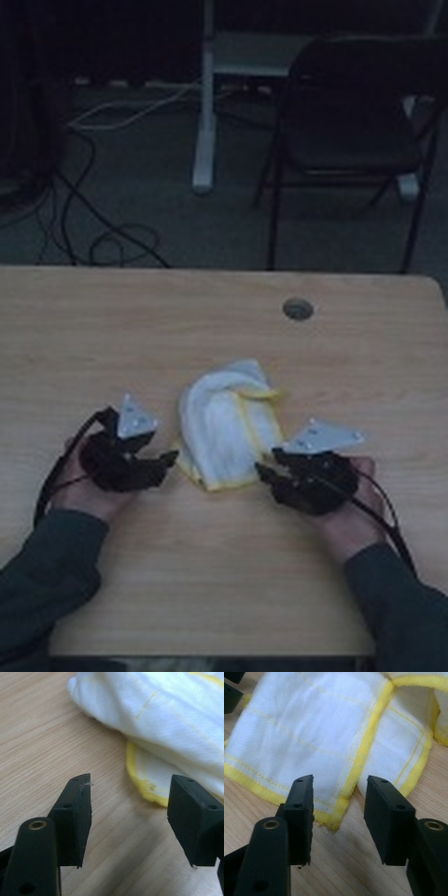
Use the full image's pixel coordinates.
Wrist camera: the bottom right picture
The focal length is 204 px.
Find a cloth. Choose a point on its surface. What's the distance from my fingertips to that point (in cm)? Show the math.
Where the fingertips would meet: pixel (335, 795), depth ≈ 11.2 cm
Cloth: pixel (318, 732), depth ≈ 14.8 cm
Forward = object depth - fingertip depth = 14.8 - 11.2 = 3.6 cm
Right of the fingertips ≈ -1.0 cm
Down from the fingertips ≈ -4.4 cm
Distance = √(forward² + right² + down²) = √(3.6² + (-1.0)² + (-4.4)²) = 5.8 cm
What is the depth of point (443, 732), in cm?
15.8
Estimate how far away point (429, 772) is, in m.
0.15
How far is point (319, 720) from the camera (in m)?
0.15
